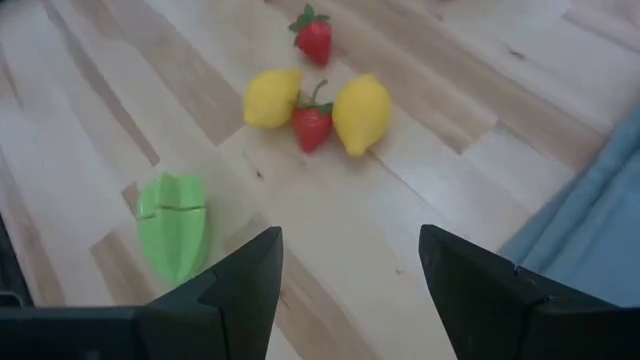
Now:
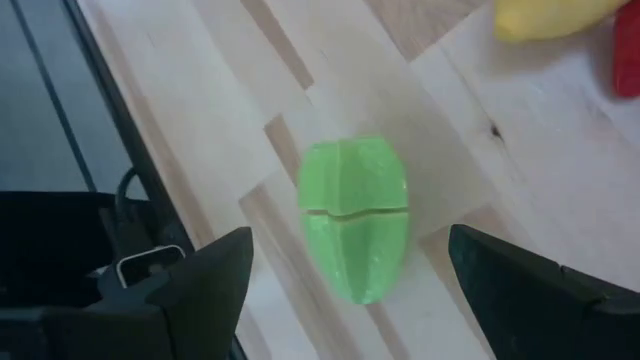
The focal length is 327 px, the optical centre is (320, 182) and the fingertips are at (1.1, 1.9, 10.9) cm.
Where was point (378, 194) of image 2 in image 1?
[185, 200]
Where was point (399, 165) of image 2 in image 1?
[199, 187]
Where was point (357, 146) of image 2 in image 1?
[177, 179]
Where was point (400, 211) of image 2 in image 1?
[198, 208]
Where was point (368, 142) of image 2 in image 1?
[184, 176]
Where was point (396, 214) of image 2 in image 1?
[196, 210]
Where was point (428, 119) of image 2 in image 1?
[225, 173]
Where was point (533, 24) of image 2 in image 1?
[257, 117]
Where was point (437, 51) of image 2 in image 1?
[230, 140]
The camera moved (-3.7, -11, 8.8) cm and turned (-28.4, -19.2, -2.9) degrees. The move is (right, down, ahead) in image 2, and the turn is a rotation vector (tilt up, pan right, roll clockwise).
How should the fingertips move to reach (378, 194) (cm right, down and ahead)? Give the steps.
In image 1: (185, 200)
Lens distortion: small
With the camera's turn undone = (185, 200) rotated by (28.4, 19.2, 2.9) degrees = (300, 27)
Disparity in y = 27 - 194 = -167 px
Pixels from centre = 27 - 182 = -155 px
Depth = (focal length · move down - pixels from centre · move ahead) / disparity = (327 · (-11) - (-155) · 8.8) / (-167) = (-3597 - (-1364)) / (-167) = -2233 / (-167) = 13.4 cm
Right of the camera = (x - centre x) · depth / focal length = (378 - 320) · 13.4 / 327 = 2.4 cm
Down from the camera = (y - centre y) · depth / focal length = (194 - 182) · 13.4 / 327 = 0.5 cm
From the fingertips = (right, down, depth) - fingertips = (2.4, 0.5, 13.4) - (1.1, 1.9, 10.9) = (1.3, -1.4, 2.5) cm
Would the fingertips close on that exact spot? no
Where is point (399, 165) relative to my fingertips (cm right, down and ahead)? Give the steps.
In image 1: (199, 187)
Lens distortion: small
With the camera's turn undone = (199, 187) rotated by (28.4, 19.2, 2.9) degrees = (313, 12)
Disparity in y = 12 - 165 = -153 px
Pixels from centre = 12 - 182 = -170 px
Depth = (focal length · move down - pixels from centre · move ahead) / disparity = (327 · (-11) - (-170) · 8.8) / (-153) = (-3597 - (-1496)) / (-153) = -2101 / (-153) = 13.7 cm
Right of the camera = (x - centre x) · depth / focal length = (399 - 320) · 13.7 / 327 = 3.3 cm
Down from the camera = (y - centre y) · depth / focal length = (165 - 182) · 13.7 / 327 = -0.7 cm
From the fingertips = (right, down, depth) - fingertips = (3.3, -0.7, 13.7) - (1.1, 1.9, 10.9) = (2.2, -2.6, 2.8) cm
Would the fingertips close on that exact spot? no
